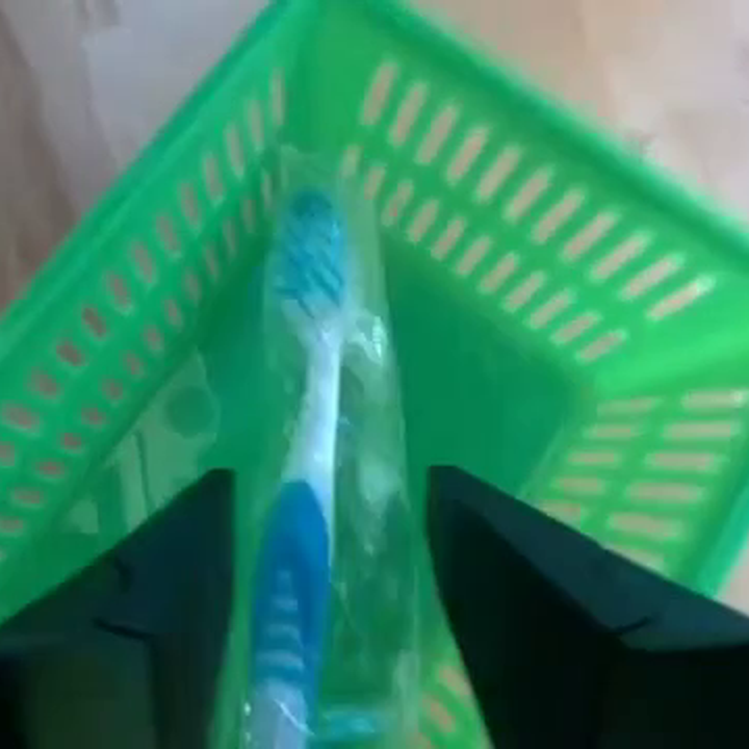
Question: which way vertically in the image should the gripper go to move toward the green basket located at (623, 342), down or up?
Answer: up

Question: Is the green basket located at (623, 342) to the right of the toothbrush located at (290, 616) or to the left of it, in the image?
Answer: right

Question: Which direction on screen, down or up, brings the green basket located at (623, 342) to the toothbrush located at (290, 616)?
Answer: down

